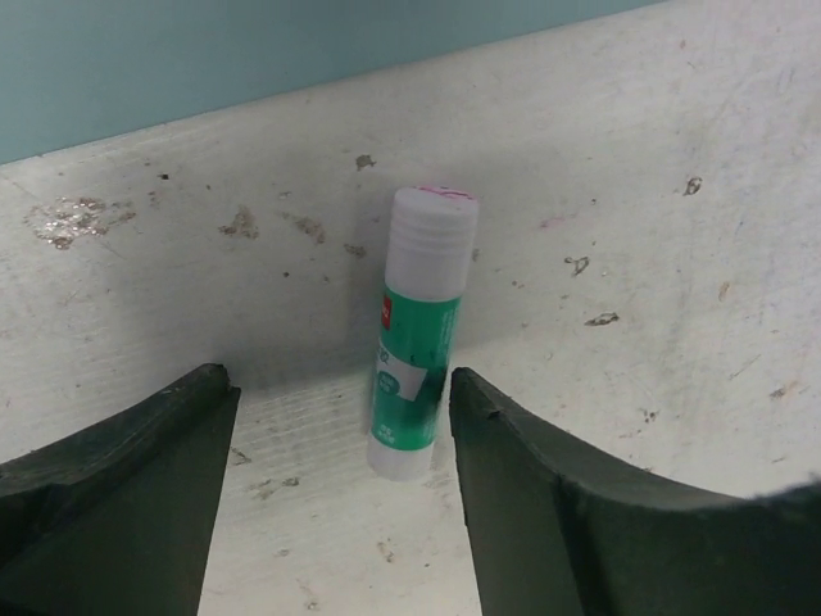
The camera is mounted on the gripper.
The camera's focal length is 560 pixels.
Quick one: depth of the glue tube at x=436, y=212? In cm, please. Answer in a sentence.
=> The camera sees the glue tube at x=436, y=212 at a depth of 12.3 cm.
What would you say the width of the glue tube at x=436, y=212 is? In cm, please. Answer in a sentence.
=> A grasp on the glue tube at x=436, y=212 requires a jaw opening of about 1.8 cm.
